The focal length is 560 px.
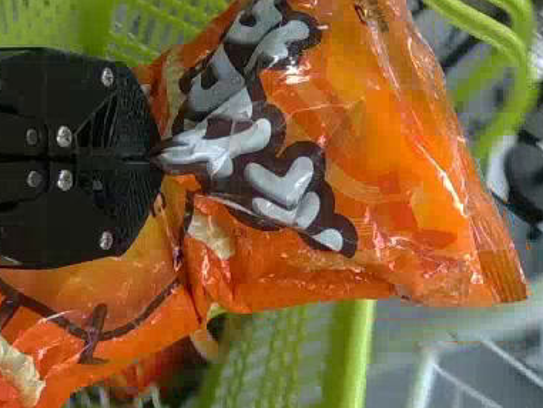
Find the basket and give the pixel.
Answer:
(351, 388)

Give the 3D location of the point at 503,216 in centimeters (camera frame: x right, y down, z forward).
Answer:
(82.2, 4.6, 191.8)

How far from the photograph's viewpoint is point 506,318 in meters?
0.29

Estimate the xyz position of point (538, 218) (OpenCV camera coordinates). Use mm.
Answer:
(980, 60, 1975)

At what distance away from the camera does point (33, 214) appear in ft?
0.45

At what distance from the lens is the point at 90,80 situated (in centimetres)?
14.8

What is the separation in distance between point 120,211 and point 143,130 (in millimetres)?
26

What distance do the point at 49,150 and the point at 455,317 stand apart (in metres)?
0.25

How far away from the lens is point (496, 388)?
1.58m

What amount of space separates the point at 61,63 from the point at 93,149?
24 mm

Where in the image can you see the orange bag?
[358, 144]

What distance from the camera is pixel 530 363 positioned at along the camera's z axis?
1.60 meters

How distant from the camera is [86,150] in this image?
150 mm

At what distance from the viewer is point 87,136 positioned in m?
0.15

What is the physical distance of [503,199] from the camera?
1954mm
